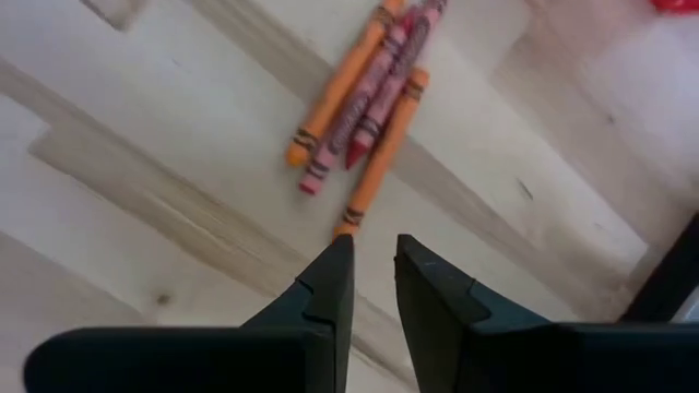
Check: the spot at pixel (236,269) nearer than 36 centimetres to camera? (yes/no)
Yes
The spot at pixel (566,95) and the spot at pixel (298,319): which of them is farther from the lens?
The spot at pixel (566,95)
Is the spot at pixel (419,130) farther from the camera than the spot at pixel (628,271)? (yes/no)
No
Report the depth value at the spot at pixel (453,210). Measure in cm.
17.3 centimetres
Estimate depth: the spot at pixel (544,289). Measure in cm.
18.7 centimetres
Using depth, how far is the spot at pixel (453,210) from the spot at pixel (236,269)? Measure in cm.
10.5 centimetres
